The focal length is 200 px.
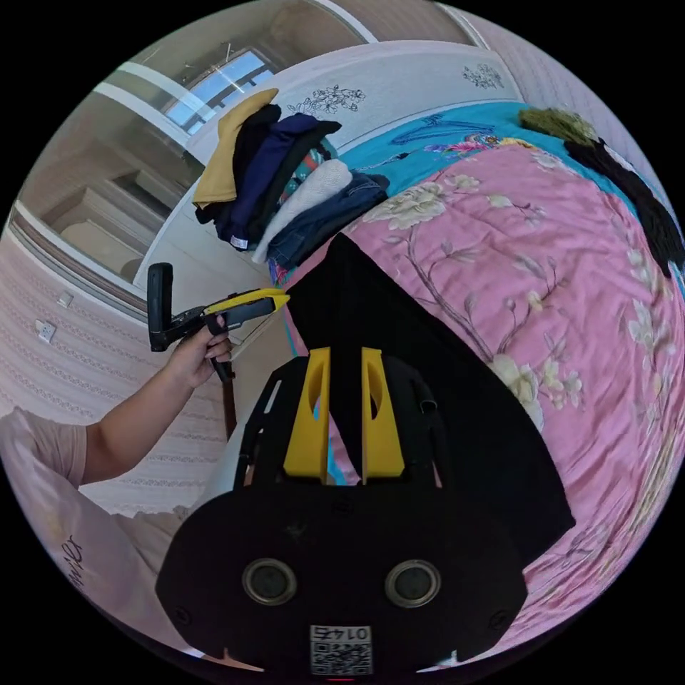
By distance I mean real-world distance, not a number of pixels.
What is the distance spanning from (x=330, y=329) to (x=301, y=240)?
302 millimetres

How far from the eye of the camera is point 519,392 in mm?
184

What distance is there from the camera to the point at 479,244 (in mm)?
272

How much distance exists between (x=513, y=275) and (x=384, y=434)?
1.069ft

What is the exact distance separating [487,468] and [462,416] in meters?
0.072

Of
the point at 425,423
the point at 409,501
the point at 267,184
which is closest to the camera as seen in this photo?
the point at 409,501

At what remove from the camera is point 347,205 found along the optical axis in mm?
425

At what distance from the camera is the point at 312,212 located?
0.436m

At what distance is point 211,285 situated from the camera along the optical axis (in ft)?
3.889

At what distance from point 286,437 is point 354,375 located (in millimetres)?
222

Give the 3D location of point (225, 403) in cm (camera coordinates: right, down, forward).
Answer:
(-102.0, 47.0, 153.0)

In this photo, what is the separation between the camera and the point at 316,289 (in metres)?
0.394

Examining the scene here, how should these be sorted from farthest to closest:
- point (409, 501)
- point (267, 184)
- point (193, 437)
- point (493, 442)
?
1. point (193, 437)
2. point (267, 184)
3. point (493, 442)
4. point (409, 501)

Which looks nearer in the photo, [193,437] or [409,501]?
[409,501]

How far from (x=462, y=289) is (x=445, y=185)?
334mm

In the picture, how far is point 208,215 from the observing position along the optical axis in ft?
1.232

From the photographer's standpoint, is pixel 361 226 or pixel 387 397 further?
pixel 361 226

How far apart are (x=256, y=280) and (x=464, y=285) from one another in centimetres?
139.6

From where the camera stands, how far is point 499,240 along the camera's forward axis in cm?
25.4

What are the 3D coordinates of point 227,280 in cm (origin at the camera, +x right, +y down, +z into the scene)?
(-81.0, -48.0, 122.5)

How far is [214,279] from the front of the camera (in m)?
1.168

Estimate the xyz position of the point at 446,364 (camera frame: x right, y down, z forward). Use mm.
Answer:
(133, 19, 237)
